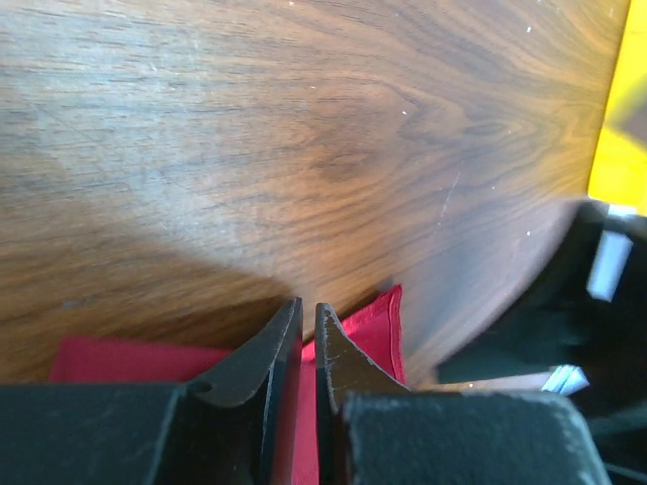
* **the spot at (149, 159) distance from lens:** 10.2 cm.
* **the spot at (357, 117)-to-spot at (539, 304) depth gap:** 4.0 cm.
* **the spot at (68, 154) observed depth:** 8.9 cm.
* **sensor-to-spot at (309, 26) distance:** 12.7 cm.
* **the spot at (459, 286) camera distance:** 26.4 cm.
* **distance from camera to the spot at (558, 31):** 27.7 cm.
